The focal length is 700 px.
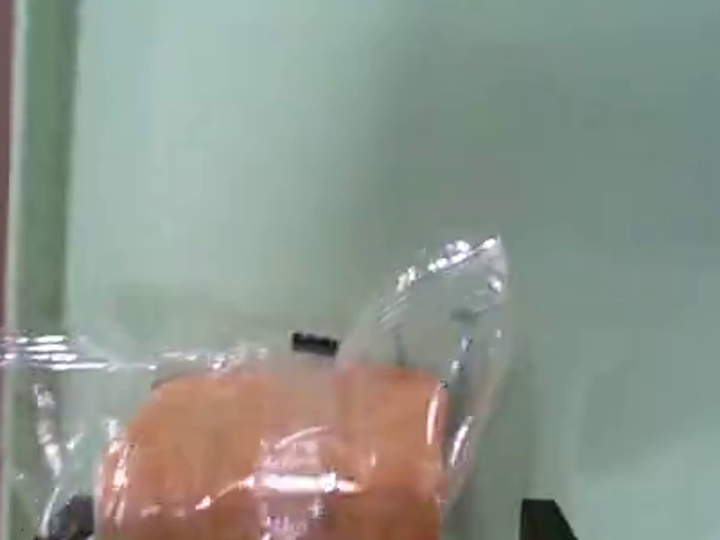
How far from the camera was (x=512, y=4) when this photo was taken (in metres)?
0.155

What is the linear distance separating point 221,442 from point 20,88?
95mm

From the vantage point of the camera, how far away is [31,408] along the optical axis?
174mm

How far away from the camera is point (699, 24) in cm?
15.3

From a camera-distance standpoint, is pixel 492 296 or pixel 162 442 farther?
pixel 492 296

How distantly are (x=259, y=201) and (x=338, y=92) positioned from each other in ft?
0.104

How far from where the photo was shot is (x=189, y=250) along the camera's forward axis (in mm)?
170

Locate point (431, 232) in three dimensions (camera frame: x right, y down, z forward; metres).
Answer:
(0.017, -0.009, 0.165)

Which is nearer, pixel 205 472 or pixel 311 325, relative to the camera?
pixel 205 472

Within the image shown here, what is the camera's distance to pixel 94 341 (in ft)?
0.567

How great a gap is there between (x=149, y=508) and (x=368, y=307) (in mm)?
68

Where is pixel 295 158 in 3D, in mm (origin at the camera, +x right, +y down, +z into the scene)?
(-15, -26, 164)

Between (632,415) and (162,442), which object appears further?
(632,415)

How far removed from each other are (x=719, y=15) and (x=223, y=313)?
132mm

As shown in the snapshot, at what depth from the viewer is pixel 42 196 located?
6.58 inches

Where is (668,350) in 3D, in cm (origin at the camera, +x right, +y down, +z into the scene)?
(7.3, 1.9, 16.5)

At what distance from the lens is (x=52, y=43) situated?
161mm

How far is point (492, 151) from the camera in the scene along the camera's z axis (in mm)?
160

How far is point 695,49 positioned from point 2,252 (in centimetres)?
17.1

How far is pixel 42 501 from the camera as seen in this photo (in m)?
0.178

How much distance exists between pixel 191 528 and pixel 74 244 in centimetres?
8.2
